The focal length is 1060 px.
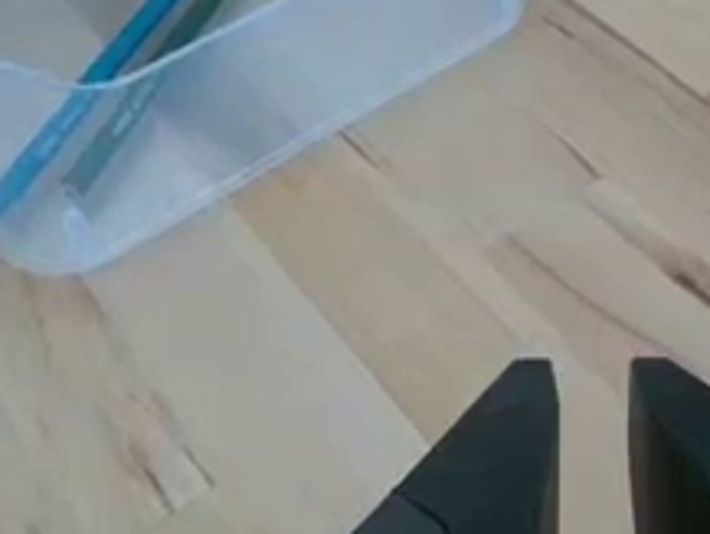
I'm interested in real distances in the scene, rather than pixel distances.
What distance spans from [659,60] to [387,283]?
0.380ft

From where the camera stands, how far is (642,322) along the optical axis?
26.1 centimetres

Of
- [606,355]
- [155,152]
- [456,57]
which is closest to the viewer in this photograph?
[606,355]

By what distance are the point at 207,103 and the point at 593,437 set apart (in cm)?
12.7

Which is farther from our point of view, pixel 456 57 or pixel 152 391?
pixel 456 57

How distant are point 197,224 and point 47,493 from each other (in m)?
0.08

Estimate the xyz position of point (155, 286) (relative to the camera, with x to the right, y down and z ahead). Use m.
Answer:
(-0.051, 0.005, 0.289)

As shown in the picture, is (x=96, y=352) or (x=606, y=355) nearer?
(x=606, y=355)

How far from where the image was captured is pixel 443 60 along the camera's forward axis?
0.32 metres

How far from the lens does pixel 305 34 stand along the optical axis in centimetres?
27.7

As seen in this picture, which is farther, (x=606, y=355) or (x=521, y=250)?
(x=521, y=250)

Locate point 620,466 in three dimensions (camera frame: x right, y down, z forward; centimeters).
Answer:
(6.1, 4.5, 23.9)

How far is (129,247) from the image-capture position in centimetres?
29.7

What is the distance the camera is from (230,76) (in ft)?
0.89

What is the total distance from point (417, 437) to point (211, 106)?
99 mm

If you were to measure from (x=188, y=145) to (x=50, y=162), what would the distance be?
3.6 cm

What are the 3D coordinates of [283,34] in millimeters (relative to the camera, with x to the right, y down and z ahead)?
(-18, -59, 272)

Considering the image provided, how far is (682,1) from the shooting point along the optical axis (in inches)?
13.14

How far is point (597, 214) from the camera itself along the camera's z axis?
0.28 m

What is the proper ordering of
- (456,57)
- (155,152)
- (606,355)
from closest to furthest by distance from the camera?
(606,355) < (155,152) < (456,57)

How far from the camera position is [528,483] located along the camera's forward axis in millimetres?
77

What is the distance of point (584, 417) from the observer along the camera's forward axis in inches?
9.74

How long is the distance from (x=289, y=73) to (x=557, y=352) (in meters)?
0.10
